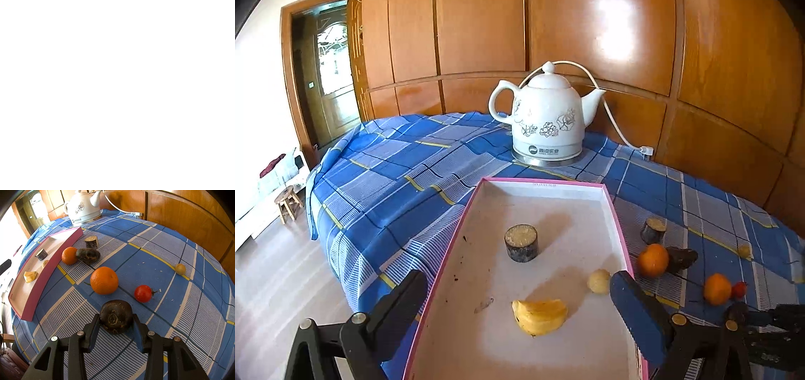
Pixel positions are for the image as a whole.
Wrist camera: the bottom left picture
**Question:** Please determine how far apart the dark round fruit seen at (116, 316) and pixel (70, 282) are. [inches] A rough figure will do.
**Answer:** 4 in

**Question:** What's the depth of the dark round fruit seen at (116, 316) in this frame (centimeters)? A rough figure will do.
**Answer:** 10 cm

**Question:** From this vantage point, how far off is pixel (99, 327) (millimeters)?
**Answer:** 108 mm

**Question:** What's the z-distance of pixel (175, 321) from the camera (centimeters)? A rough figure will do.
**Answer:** 11 cm

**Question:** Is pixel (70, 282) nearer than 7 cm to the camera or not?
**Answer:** Nope

